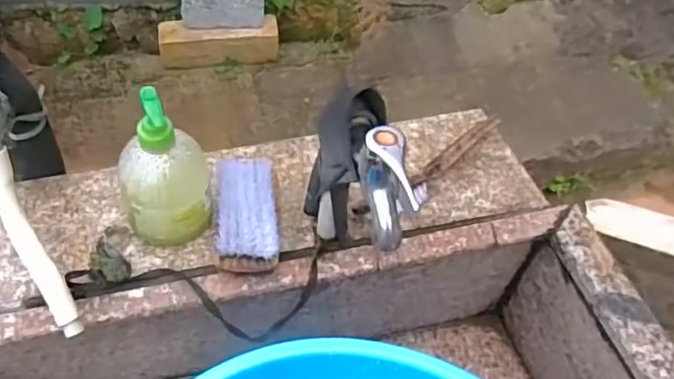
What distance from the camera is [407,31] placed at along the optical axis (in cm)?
149.1

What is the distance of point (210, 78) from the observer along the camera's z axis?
1.383m

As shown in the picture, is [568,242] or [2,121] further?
[568,242]

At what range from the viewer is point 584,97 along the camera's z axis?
150.5 centimetres

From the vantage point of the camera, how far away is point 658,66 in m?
1.589

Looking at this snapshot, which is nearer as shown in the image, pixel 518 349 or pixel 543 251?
pixel 543 251

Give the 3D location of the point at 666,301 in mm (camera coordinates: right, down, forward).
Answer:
(541, 190, 1116)

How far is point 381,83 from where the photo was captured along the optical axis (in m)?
1.468

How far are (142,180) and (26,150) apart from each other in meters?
0.181

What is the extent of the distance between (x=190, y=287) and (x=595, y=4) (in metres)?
1.420

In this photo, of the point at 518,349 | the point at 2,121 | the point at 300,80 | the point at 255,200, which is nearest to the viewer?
the point at 2,121

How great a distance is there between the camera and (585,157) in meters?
1.390

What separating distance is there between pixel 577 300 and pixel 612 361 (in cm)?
6.2

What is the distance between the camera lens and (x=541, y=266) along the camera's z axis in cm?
68.4

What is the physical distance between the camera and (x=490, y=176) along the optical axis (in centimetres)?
69.2

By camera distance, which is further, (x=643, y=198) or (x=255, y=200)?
(x=643, y=198)

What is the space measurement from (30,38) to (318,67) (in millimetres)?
669

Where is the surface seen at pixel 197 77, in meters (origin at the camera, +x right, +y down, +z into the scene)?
(-0.320, -0.254, 1.371)

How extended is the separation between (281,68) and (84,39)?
45.8 centimetres

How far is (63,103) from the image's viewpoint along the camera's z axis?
1.337 metres

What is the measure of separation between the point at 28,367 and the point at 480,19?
1.292 meters

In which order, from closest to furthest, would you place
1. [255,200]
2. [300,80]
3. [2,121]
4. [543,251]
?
[2,121] → [255,200] → [543,251] → [300,80]

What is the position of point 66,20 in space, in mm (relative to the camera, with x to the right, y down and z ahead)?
(-604, -381, 1309)
